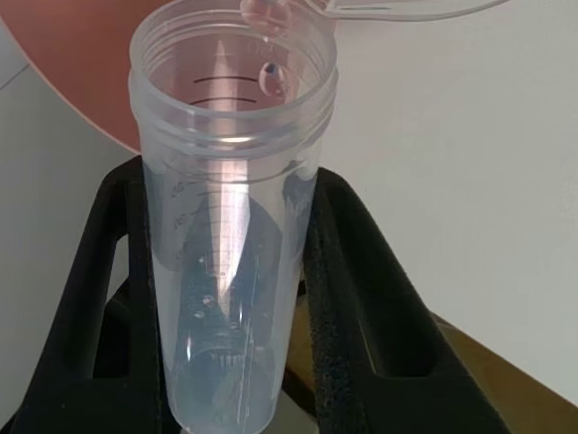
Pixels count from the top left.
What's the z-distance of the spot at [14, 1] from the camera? Approximately 0.250 metres
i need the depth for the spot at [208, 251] Approximately 0.113 metres
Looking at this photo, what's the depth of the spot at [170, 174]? Approximately 0.105 metres
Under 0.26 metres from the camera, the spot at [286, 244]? Yep
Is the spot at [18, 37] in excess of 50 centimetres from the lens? Nope
